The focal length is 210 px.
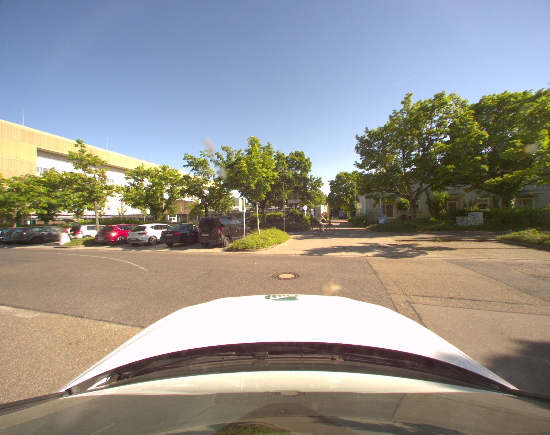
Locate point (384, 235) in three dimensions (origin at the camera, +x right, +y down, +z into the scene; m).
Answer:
(7.27, 1.32, 14.15)

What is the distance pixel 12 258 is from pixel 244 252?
11395 millimetres

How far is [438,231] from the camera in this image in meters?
15.3

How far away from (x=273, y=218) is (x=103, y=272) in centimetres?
1777

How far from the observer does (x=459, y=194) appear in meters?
23.5

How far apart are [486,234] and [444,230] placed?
2592 mm

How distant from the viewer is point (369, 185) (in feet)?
72.2

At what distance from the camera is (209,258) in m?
8.75

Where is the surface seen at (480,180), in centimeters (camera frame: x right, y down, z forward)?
(1593, -276, 1627)

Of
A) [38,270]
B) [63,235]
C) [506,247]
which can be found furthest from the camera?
[63,235]

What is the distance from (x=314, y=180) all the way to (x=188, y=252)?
31.7m

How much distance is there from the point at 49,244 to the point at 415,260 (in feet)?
85.0

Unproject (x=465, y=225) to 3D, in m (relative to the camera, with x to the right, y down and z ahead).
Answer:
(14.27, 0.68, 15.72)

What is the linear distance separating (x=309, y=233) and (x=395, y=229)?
6915 mm

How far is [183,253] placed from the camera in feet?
35.2

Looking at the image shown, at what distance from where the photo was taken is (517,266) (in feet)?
19.8

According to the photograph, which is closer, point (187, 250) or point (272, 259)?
point (272, 259)

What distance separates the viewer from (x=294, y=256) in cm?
876

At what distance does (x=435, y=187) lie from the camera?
2050cm

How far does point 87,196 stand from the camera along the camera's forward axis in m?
15.6

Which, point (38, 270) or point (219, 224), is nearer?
point (38, 270)

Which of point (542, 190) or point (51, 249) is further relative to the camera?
point (542, 190)

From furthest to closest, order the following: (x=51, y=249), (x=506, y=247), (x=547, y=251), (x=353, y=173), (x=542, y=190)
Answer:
(x=353, y=173)
(x=542, y=190)
(x=51, y=249)
(x=506, y=247)
(x=547, y=251)
